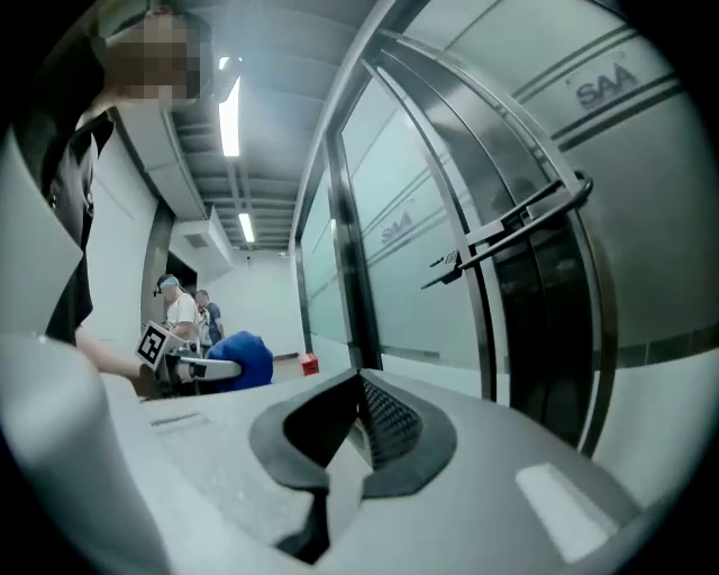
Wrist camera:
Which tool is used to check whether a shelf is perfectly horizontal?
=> A spirit level.
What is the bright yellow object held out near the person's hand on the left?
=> It's blue, not yellow; it looks like a bundle of cloth.
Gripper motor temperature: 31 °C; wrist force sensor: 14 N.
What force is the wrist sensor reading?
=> 14 N
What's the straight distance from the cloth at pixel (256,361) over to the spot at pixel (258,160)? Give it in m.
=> 2.54
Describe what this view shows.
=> A fisheye view looks down an indoor corridor with frosted glass panels and doors along the right side. A person in dark clothing stands close on the left, near a gripper-like device with a black-and-white marker and something blue. Two more people stand farther back under ceiling lights, and black gripper fingers are at the bottom.
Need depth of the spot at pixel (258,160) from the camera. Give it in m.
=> 1.68
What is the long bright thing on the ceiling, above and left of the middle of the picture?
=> A ceiling light.
